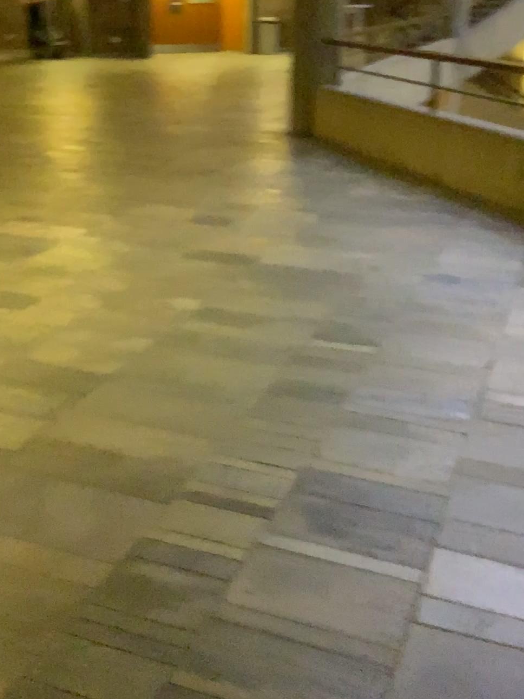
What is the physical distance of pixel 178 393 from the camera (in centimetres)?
317

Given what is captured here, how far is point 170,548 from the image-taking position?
7.71ft

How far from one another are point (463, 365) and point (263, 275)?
4.18ft

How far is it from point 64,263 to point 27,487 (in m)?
2.08

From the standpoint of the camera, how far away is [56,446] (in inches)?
111

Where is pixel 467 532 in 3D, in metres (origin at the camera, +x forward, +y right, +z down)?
(2.45, 0.57, 0.50)

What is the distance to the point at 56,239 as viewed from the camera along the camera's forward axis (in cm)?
481

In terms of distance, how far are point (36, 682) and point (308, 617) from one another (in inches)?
25.2

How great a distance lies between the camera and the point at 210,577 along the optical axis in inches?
88.6

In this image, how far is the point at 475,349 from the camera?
3611 millimetres

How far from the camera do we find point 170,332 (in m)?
3.69

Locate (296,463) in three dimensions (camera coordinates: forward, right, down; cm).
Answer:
(277, 11, 36)

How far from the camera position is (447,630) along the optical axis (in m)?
2.09

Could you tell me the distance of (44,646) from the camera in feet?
6.57

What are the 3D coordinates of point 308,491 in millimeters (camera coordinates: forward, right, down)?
(2626, 139, 423)
